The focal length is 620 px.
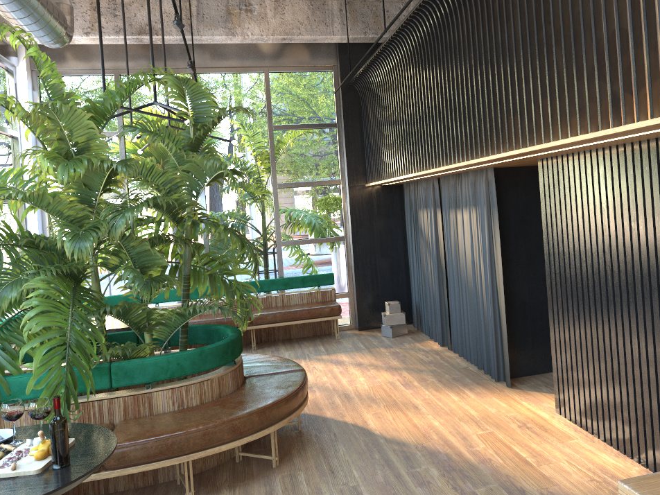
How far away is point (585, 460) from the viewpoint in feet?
13.0

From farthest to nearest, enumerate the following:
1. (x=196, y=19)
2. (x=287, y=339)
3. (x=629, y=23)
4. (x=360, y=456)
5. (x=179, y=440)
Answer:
1. (x=287, y=339)
2. (x=196, y=19)
3. (x=360, y=456)
4. (x=179, y=440)
5. (x=629, y=23)

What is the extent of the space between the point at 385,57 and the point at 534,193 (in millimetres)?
2400

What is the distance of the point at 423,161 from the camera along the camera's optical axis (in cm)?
608

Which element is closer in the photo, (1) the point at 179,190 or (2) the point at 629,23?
(2) the point at 629,23

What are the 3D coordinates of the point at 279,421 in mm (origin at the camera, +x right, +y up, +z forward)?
(-335, -1194, 4390)

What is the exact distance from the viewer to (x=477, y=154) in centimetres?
469

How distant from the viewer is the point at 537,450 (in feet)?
13.7

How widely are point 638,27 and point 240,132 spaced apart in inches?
258

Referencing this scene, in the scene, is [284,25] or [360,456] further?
[284,25]

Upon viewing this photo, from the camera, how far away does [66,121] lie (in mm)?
4651

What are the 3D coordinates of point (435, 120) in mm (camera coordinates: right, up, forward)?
(963, 1166, 5552)

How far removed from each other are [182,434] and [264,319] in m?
4.18

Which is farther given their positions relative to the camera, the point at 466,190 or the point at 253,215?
the point at 253,215

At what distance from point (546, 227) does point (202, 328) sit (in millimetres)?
2987

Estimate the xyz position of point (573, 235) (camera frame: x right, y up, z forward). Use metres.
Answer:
(1.77, 0.08, 4.32)

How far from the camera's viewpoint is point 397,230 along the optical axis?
28.8 ft

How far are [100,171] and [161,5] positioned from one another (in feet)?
11.8

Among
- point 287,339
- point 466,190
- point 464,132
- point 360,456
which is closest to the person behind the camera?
point 360,456

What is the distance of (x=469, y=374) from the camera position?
20.2 ft

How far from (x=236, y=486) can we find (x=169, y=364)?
918 mm

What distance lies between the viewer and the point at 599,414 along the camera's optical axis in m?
4.22

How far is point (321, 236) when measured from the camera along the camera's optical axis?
8.86 m
